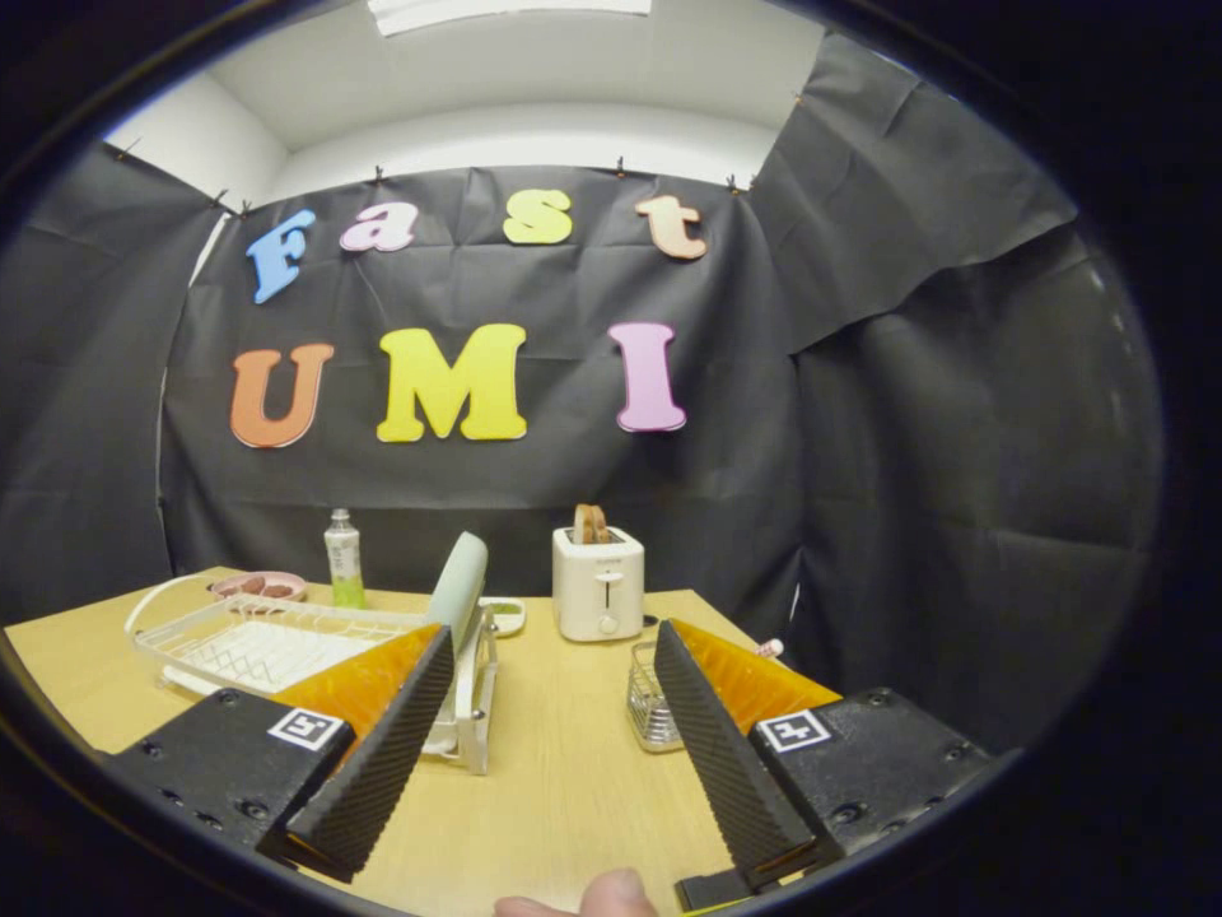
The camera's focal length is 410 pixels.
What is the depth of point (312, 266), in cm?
85.6
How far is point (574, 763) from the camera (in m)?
0.254
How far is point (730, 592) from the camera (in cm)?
92.1
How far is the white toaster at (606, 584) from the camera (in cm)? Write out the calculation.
Real span ≈ 12.8 cm
Edges: (553, 584), (643, 584)
Span in the image = 643 − 553 = 90 px
Depth = focal length × real span / span in the image = 410 × 12.8 / 90 = 58.3 cm
